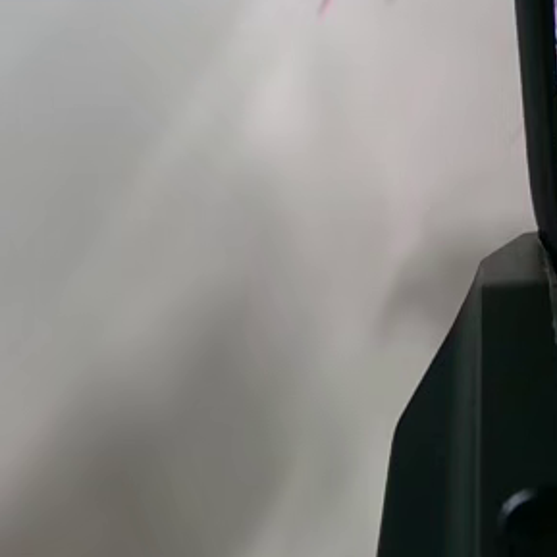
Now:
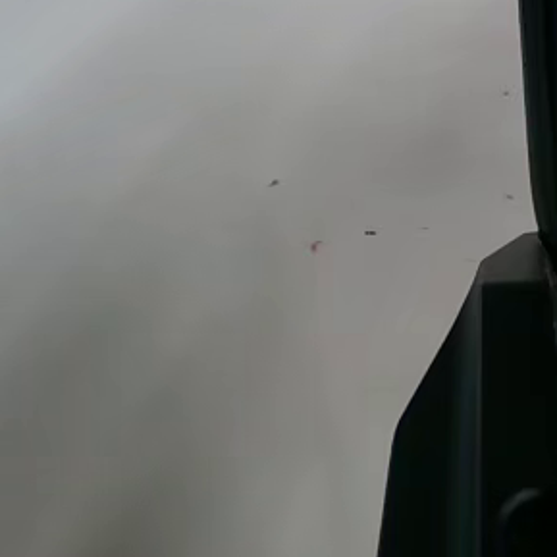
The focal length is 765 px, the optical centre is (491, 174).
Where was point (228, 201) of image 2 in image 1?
out of view
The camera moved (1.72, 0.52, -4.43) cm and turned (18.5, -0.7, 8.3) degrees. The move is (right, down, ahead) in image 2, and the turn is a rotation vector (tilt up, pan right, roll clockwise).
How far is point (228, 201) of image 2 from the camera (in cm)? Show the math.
Match in image 1: out of view, so can't triangulate
Depth by eye ≈ 25.1 cm
